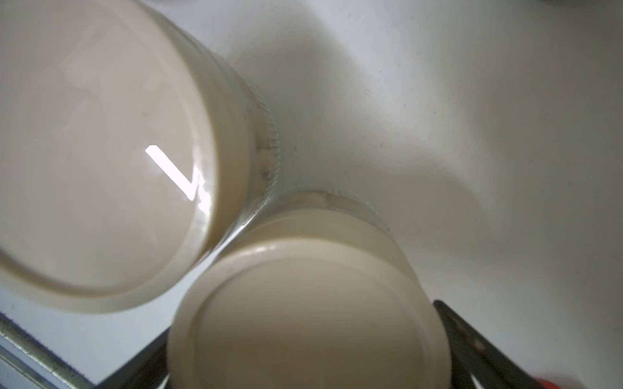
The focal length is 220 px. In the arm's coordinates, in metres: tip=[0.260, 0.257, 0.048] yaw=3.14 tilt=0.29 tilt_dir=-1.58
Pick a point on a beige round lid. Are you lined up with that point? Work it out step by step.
Beige round lid: pixel (109, 176)
Spot straight below the gripper: (317, 264)
Error right in the picture ~ -0.053 m
Error up in the picture ~ 0.060 m
Picture right, in the arm's axes = (cos(yaw), sin(yaw)) = (cos(3.14), sin(3.14)) = (-1.000, 0.002)
Picture up, in the arm's axes = (-sin(yaw), cos(yaw)) = (-0.002, -1.000)
Move = error right * picture right + error up * picture up = -0.053 * (-1.000, 0.002) + 0.060 * (-0.002, -1.000) = (0.053, -0.060) m
Target = tip + move = (0.260, 0.257) + (0.053, -0.060) = (0.313, 0.197) m
Length of the move = sqrt(0.053**2 + (-0.060)**2) = 0.080 m
Lined up (within 0.02 m)? 0.080 >= 0.02, so no
